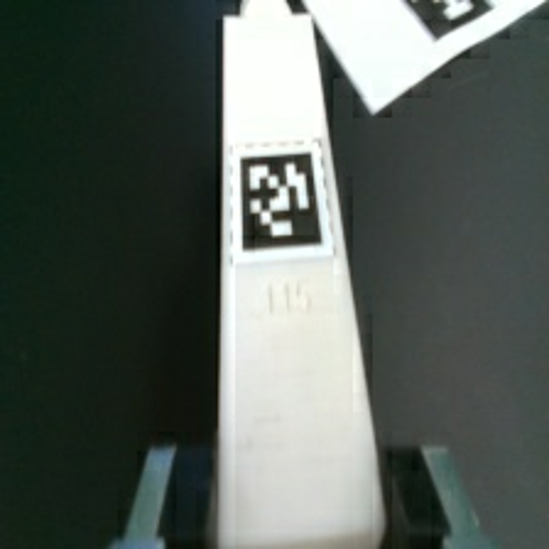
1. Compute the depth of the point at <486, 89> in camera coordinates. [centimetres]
20.3
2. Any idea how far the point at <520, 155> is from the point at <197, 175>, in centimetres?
15.3
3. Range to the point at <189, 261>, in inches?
6.3
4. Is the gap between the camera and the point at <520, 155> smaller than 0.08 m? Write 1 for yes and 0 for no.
0
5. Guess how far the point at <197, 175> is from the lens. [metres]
0.179
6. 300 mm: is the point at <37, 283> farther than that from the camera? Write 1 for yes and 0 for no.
0
